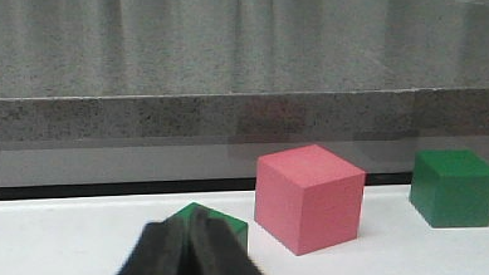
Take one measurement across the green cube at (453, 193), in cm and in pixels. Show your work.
True size ≈ 6.3 cm
Opposite edges: (453, 151), (453, 226)
Size in the image = 226 − 151 = 75 px
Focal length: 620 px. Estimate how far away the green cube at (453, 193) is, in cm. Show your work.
Depth = focal length × true size / size in the image = 620 × 6.3 / 75 = 52.1 cm
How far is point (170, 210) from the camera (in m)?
0.53
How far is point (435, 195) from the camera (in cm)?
49.9
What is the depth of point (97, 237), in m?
0.49
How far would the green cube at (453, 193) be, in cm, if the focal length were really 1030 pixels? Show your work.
Depth = focal length × true size / size in the image = 1030 × 6.3 / 75 = 86.5 cm
